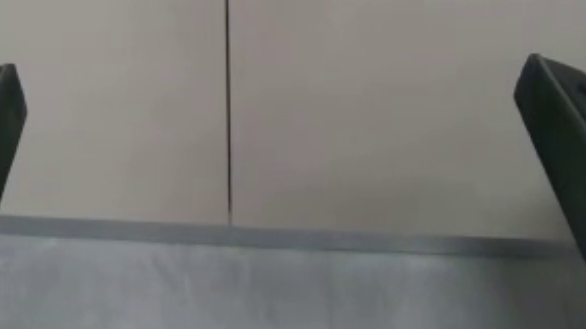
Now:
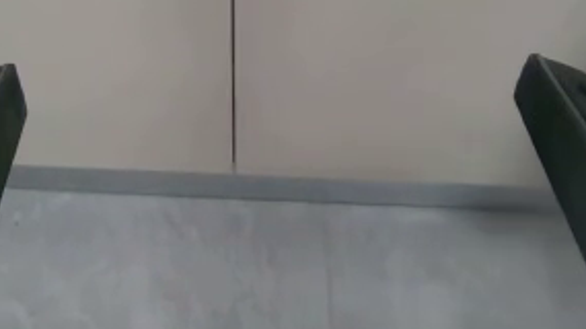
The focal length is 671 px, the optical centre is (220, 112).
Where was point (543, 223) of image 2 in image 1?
[561, 273]
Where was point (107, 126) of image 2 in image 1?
[93, 176]
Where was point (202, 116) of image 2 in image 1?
[195, 166]
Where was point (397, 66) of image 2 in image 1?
[408, 118]
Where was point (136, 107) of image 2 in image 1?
[124, 158]
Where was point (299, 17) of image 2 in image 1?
[300, 67]
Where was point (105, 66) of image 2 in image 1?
[89, 116]
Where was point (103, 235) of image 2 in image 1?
[91, 286]
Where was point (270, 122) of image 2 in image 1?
[269, 173]
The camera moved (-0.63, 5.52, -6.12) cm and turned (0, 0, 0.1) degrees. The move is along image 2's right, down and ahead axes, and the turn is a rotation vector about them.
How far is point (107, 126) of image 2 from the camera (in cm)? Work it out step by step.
Match in image 1: (93, 176)
Lens distortion: small
Corrected for the turn = (93, 176) rotated by (0, 0, -0.1) degrees = (93, 176)
Disparity in y = 176 - 126 = 50 px
Pixels from centre = 176 - 112 = 64 px
Depth = (focal length · move down - pixels from centre · move ahead) / disparity = (671 · 5.52 - 64 · (-6.12)) / 50 = (3703.92 - (-391.68)) / 50 = 4095.6 / 50 = 81.9 cm
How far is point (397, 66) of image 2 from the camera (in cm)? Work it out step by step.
Match in image 1: (408, 118)
Lens distortion: small
Corrected for the turn = (408, 118) rotated by (0, 0, -0.1) degrees = (408, 118)
Disparity in y = 118 - 66 = 52 px
Pixels from centre = 118 - 112 = 6 px
Depth = (focal length · move down - pixels from centre · move ahead) / disparity = (671 · 5.52 - 6 · (-6.12)) / 52 = (3703.92 - (-36.72)) / 52 = 3740.64 / 52 = 71.9 cm
